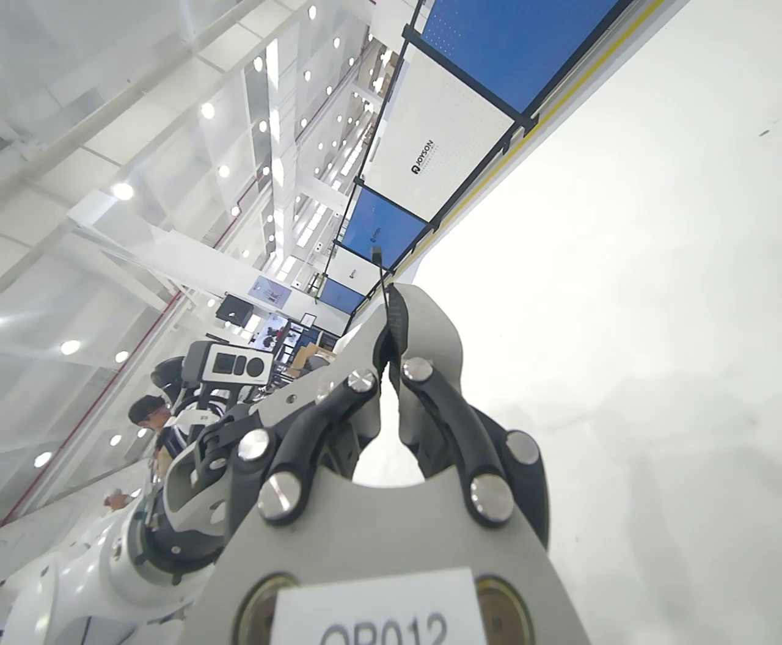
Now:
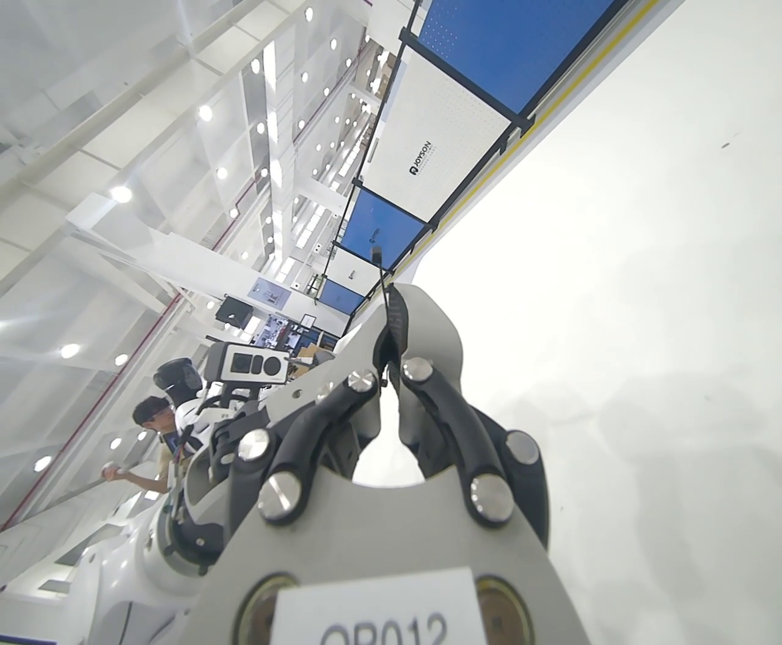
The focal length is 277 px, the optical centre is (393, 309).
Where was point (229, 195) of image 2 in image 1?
[231, 193]
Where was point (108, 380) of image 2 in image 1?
[108, 377]
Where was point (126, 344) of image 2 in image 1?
[126, 341]
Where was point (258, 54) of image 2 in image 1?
[260, 52]
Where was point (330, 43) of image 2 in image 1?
[333, 42]
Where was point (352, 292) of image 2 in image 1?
[353, 292]
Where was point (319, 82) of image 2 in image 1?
[322, 80]
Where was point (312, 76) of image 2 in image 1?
[315, 75]
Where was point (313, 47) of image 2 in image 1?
[316, 45]
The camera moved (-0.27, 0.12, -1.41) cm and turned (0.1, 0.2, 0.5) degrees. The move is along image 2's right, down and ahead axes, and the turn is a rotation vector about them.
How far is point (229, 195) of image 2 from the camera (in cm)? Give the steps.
Match in image 1: (231, 193)
Lens distortion: small
With the camera's turn undone = (231, 193) rotated by (-0.1, -0.2, -0.5) degrees = (229, 195)
Disparity in x = 229 - 229 = 0 px, too small to triangulate
Depth by eye ≈ 676.7 cm
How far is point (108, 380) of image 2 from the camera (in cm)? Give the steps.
Match in image 1: (108, 377)
Lens distortion: too large to triangulate
Depth by eye ≈ 566.2 cm
